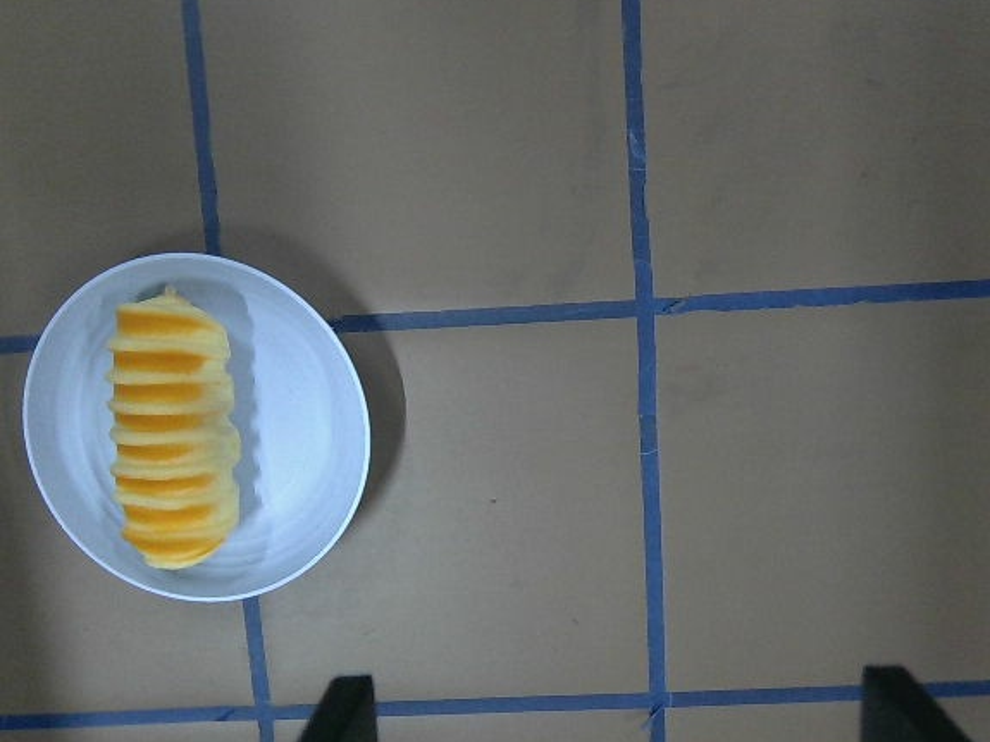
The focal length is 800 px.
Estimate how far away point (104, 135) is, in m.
0.456
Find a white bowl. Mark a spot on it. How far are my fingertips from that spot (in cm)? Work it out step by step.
Where the fingertips would meet: pixel (613, 689), depth ≈ 16.0 cm
White bowl: pixel (300, 417), depth ≈ 47.4 cm
Forward = object depth − fingertip depth = 47.4 − 16.0 = 31.4 cm
Right of the fingertips ≈ -16.2 cm
Down from the fingertips ≈ -4.8 cm
Total distance = √(forward² + right² + down²) = √(31.4² + (-16.2)² + (-4.8)²) = 35.7 cm
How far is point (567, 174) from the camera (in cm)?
44.9
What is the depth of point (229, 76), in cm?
44.8
